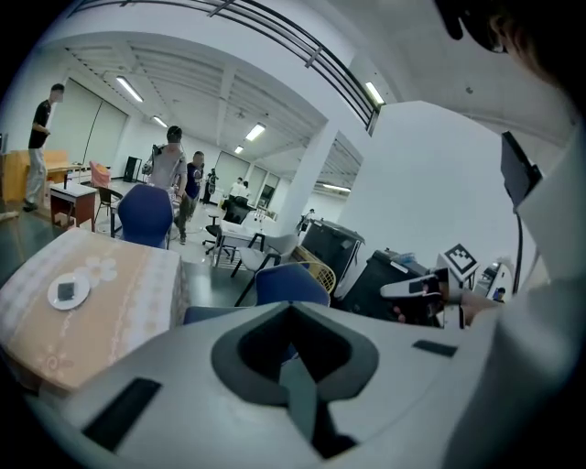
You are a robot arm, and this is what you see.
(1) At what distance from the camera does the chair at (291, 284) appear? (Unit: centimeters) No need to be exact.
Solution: About 61 cm from the camera.
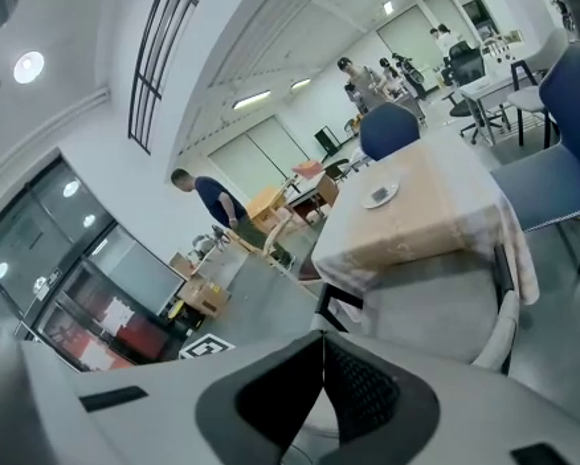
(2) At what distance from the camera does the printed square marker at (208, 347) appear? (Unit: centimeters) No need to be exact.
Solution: About 30 cm from the camera.
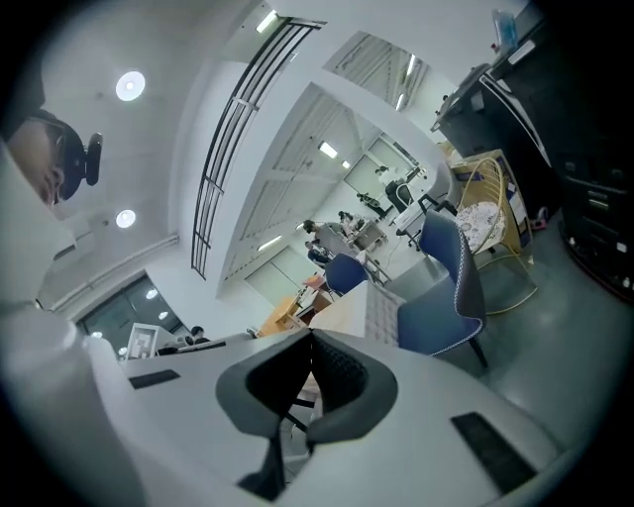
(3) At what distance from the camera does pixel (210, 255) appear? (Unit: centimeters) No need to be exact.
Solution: About 307 cm from the camera.
